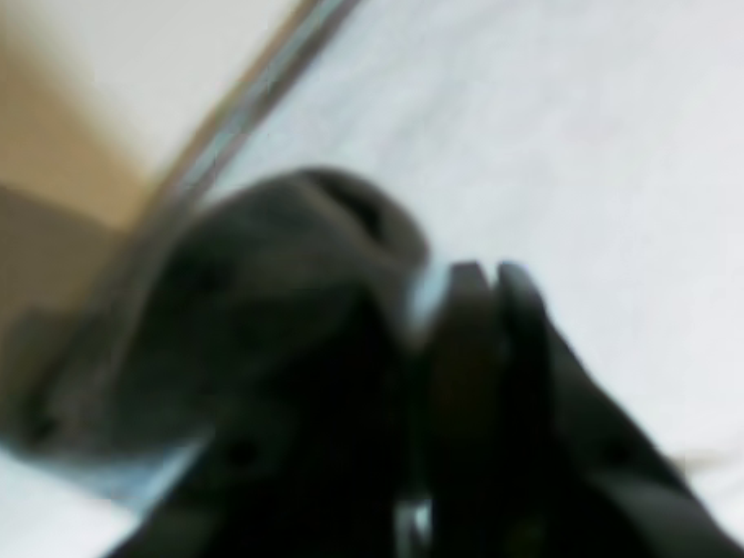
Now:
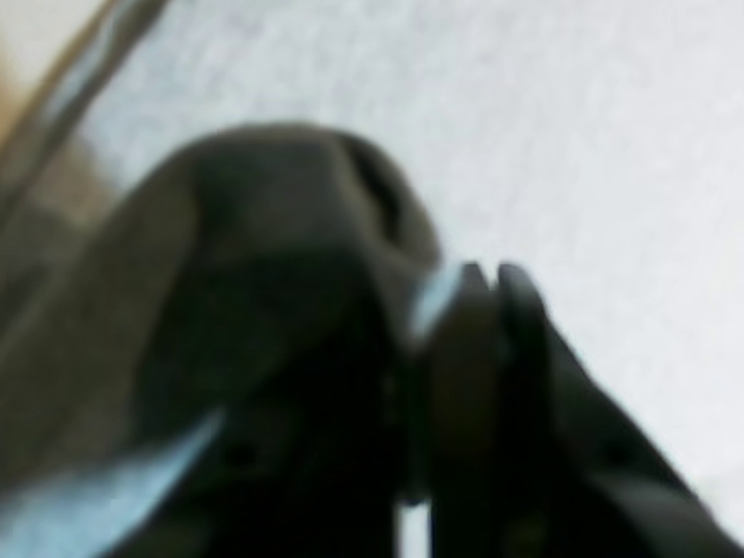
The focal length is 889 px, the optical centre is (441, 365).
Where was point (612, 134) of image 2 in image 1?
[697, 91]
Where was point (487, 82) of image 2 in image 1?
[618, 12]
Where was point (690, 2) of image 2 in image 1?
out of view
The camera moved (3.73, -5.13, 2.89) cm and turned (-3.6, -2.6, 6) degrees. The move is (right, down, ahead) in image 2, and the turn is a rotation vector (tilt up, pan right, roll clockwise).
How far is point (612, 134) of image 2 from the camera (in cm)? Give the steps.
Match in image 1: (697, 91)
Lens distortion: small
With the camera's turn undone = (697, 91) rotated by (3.6, 2.6, -6) degrees = (713, -4)
Parallax in y = -4 − 134 = -138 px
Pixels from centre = -4 − 365 = -369 px
Depth = (focal length × move down − pixels from centre × move ahead) ÷ parallax = (889 × (-5.13) − (-369) × 2.89) ÷ (-138) = (-4560.57 − (-1066.41)) ÷ (-138) = -3494.16 ÷ (-138) = 25.3 cm
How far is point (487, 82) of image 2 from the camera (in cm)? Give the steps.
Match in image 1: (618, 12)
Lens distortion: small
With the camera's turn undone = (618, 12) rotated by (3.6, 2.6, -6) degrees = (623, -78)
Parallax in y = -78 − 82 = -160 px
Pixels from centre = -78 − 365 = -443 px
Depth = (focal length × move down − pixels from centre × move ahead) ÷ parallax = (889 × (-5.13) − (-443) × 2.89) ÷ (-160) = (-4560.57 − (-1280.27)) ÷ (-160) = -3280.3 ÷ (-160) = 20.5 cm
